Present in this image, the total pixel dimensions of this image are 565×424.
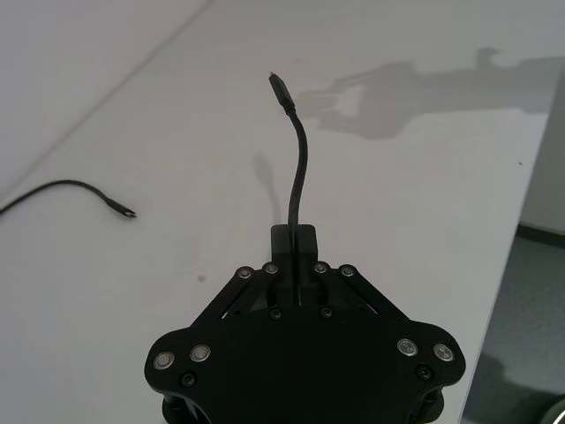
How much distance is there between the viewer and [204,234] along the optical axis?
285 mm

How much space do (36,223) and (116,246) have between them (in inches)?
4.08

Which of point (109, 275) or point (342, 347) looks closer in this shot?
point (342, 347)

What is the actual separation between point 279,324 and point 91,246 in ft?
0.85

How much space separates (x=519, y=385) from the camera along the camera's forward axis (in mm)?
722

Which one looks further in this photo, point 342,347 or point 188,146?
point 188,146

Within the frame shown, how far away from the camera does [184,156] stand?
34.7cm

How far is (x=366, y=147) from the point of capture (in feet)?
0.98

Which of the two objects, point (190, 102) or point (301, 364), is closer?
point (301, 364)

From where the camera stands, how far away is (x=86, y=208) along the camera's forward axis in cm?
33.2

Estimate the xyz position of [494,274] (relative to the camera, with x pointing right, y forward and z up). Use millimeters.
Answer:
(134, 216, -38)

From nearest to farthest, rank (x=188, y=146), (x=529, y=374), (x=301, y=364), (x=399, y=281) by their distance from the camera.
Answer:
(x=301, y=364)
(x=399, y=281)
(x=188, y=146)
(x=529, y=374)

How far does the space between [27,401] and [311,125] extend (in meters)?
0.31

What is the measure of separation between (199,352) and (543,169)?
87.6 cm

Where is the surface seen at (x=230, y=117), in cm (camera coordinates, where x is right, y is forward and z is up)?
(-5.4, 37.0, 10.2)

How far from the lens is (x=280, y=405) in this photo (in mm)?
82

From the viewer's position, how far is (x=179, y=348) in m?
0.10

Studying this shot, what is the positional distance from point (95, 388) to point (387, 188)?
25.1 centimetres

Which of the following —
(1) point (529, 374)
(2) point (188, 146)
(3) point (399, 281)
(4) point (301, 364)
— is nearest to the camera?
(4) point (301, 364)

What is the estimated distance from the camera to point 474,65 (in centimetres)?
33.3

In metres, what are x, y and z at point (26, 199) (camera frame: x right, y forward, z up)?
(-0.265, 0.357, 0.015)

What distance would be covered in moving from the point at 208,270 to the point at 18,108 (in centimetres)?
28.1

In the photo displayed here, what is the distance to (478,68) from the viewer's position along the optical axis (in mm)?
330
